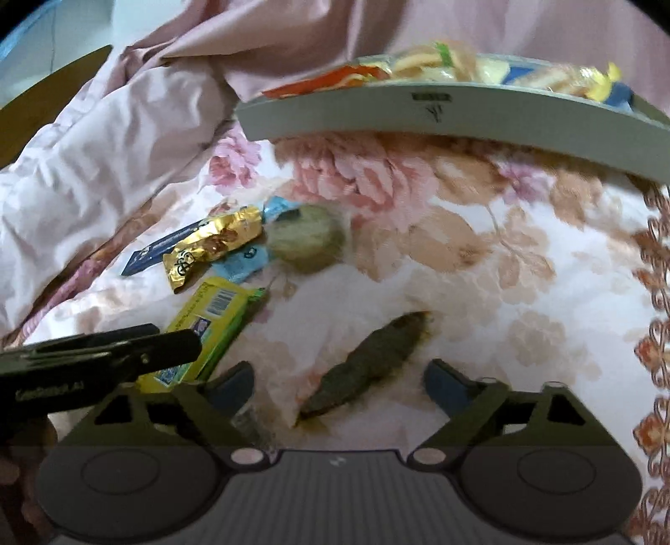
Input: is there a grey box here
Output: Yep.
Input: Looking at this photo, what's the depth of the point at (268, 119)?
Output: Approximately 22.5 centimeters.
Input: How much distance separates the camera from the point at (356, 426)?
Output: Approximately 13.4 centimeters.
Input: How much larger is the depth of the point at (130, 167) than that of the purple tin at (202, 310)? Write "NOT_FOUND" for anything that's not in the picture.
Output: NOT_FOUND
